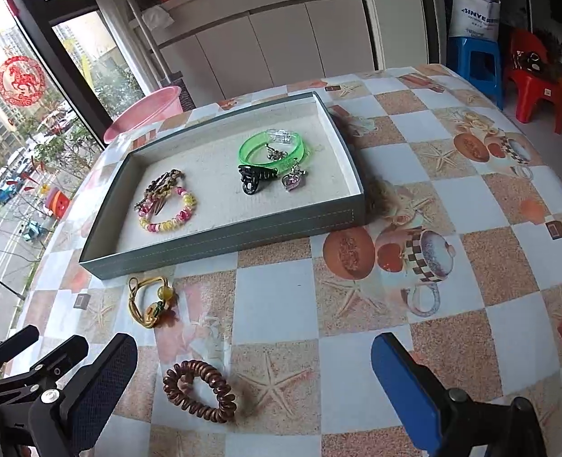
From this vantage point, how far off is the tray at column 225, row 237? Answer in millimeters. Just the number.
224
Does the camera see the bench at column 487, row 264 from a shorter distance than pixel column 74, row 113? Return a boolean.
True
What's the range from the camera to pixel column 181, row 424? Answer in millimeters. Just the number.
152
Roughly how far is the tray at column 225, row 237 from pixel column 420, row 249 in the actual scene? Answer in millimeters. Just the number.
158
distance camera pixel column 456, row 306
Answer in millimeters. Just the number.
163
